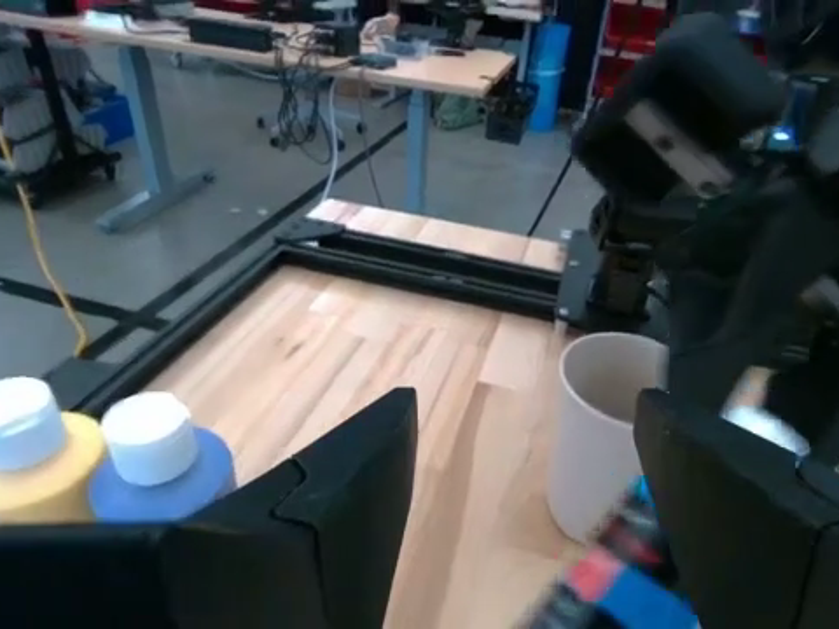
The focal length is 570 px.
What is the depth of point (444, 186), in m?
3.058
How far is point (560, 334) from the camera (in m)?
0.560
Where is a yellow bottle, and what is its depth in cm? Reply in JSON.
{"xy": [16, 481], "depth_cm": 20.2}
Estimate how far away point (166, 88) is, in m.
3.914
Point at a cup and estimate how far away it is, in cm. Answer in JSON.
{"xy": [610, 364], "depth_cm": 35.6}
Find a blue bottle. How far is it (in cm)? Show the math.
Pixel: (165, 474)
Endpoints: (107, 456), (231, 456)
Size in the image = 231 - 107 = 124 px
Physical size: about 4.4 cm
Depth = focal length * physical size / size in the image = 570 * 4.4 / 124 = 20.2 cm
